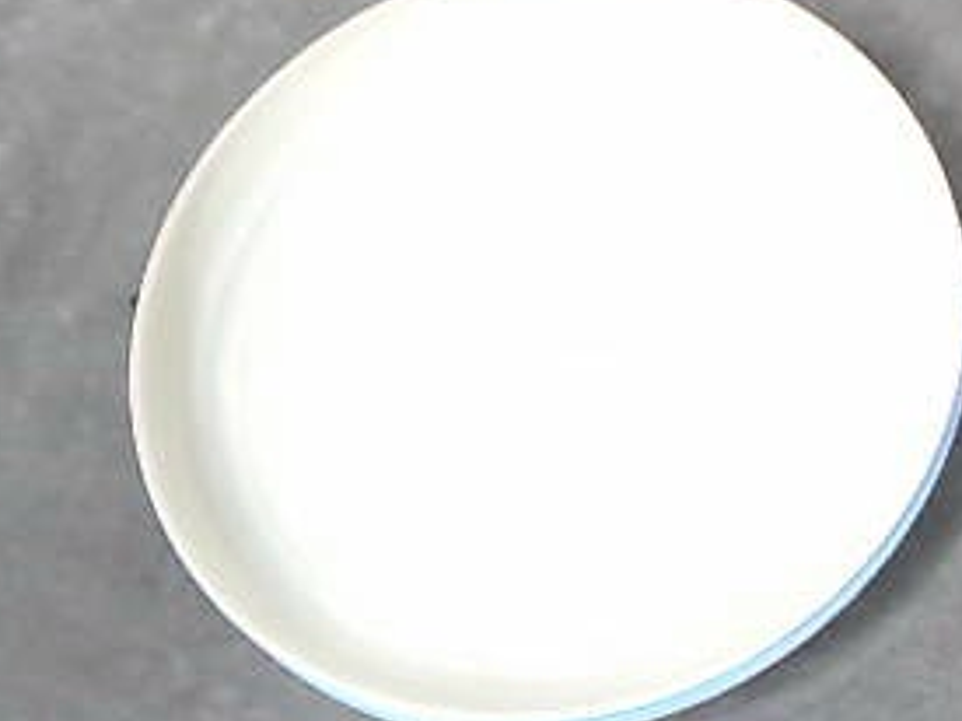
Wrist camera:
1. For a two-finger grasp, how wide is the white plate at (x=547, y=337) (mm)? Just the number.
203
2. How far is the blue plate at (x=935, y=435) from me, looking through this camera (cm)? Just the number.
34.8
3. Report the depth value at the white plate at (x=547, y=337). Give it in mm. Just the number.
403
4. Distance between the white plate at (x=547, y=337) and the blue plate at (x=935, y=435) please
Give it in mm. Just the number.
105
